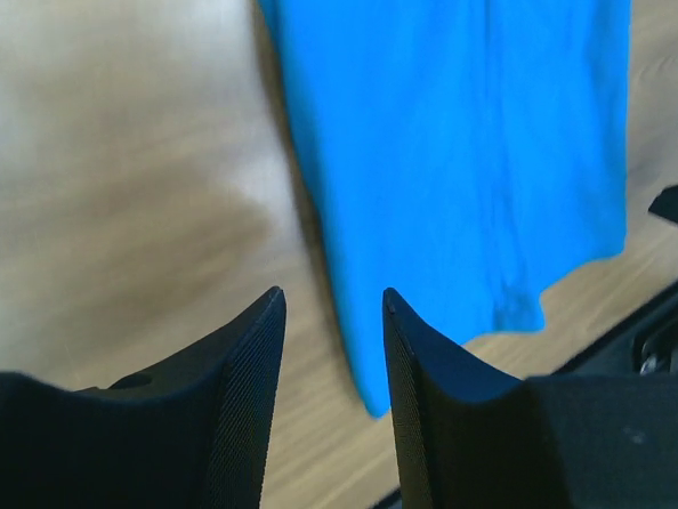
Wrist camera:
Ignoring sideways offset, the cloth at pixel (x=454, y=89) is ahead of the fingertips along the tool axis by 106 millimetres.
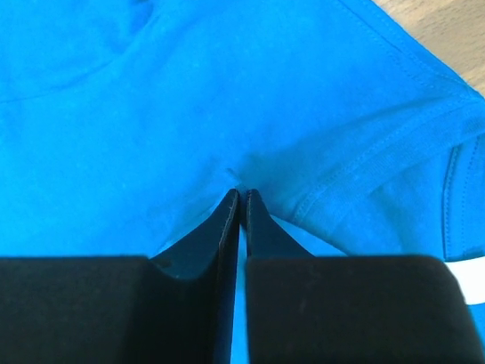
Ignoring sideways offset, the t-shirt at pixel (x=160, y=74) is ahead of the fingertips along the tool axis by 52 millimetres.
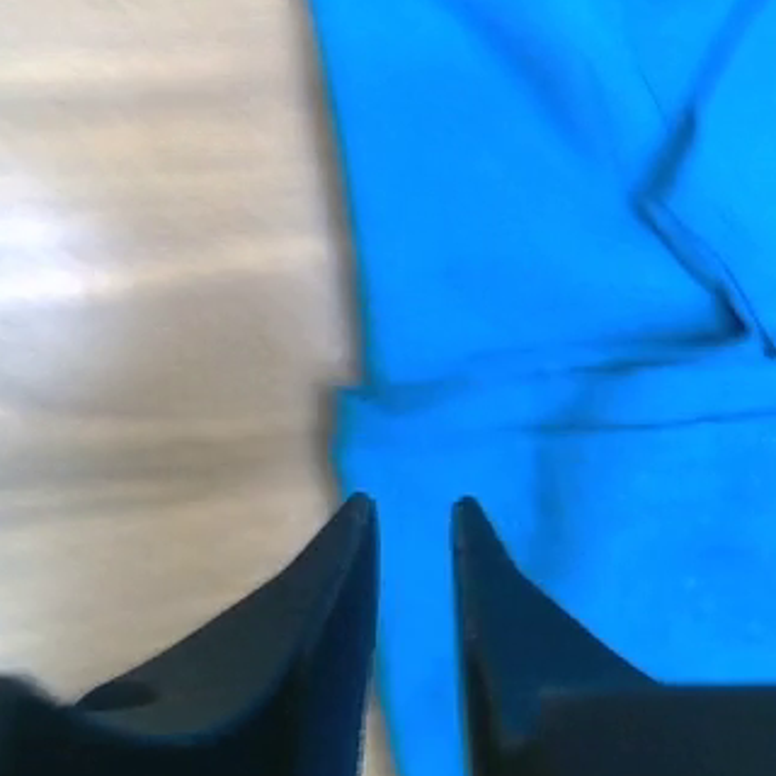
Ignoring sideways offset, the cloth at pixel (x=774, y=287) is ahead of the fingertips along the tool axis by 80 millimetres.
